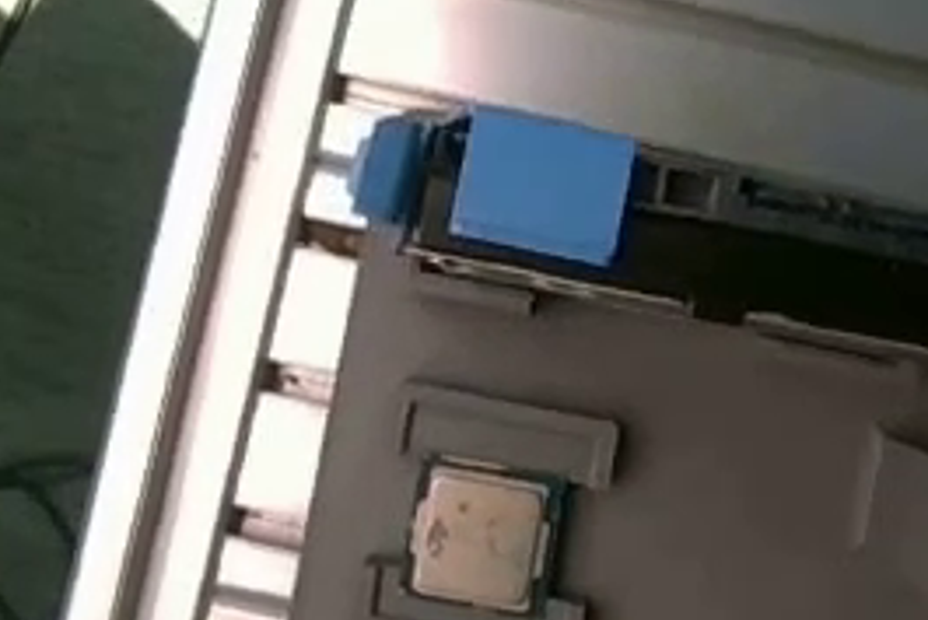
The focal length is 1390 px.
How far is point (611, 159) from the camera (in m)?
0.22
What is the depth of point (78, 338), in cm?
120.1
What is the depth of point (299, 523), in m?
0.37
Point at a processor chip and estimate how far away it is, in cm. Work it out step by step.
Pixel: (481, 520)
Edge pixels: (469, 603), (491, 472)
Size in pixels = √((491 − 469)² + (603 − 472)²) = 133 px
Real size ≈ 3.4 cm
Depth = focal length × real size ÷ size in pixels = 1390 × 3.4 ÷ 133 = 35.5 cm
